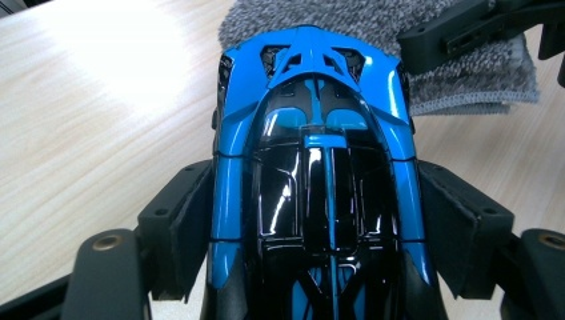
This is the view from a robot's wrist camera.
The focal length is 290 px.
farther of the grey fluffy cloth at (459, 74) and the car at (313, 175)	the grey fluffy cloth
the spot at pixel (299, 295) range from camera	73 mm
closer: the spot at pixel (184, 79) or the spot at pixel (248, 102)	the spot at pixel (248, 102)
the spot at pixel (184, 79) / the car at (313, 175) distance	223 mm
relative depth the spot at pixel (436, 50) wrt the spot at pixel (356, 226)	59 mm
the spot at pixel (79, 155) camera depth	215 mm
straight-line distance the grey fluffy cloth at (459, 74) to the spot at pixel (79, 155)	253 mm
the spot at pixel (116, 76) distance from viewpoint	261 mm
